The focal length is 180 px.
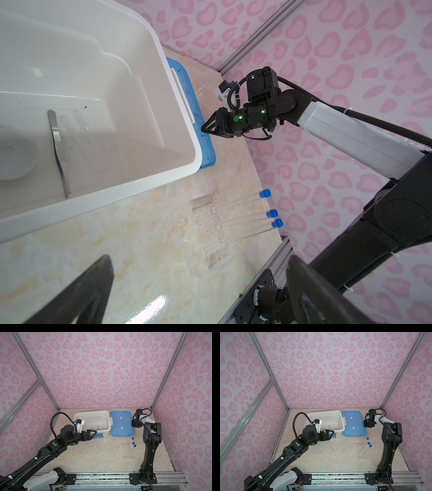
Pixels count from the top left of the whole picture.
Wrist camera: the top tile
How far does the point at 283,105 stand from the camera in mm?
391

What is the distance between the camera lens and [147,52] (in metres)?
0.27

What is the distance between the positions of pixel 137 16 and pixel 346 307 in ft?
1.13

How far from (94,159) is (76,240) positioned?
0.12 metres

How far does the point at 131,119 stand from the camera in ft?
1.00

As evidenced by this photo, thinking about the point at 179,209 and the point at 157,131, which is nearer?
the point at 157,131

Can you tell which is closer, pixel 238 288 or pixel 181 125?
pixel 181 125

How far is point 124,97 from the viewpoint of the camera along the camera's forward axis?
307 mm

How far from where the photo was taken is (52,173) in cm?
24.9

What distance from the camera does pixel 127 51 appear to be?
0.912 ft

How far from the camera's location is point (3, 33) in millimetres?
182

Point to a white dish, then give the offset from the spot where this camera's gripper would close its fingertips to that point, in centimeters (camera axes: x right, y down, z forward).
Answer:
(2, 151), offset (-26.2, -6.3, 11.0)

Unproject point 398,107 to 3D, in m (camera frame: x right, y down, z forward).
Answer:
(0.507, -0.144, 0.561)

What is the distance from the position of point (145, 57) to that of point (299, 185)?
26.22 inches

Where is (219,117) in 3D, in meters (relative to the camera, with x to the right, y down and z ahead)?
(0.006, -0.111, 0.488)

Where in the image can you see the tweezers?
(59,151)

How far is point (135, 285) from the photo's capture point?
0.29m

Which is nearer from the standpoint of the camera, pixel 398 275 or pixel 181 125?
pixel 181 125

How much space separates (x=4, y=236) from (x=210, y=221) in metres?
0.40

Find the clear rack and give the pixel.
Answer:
[214, 238]
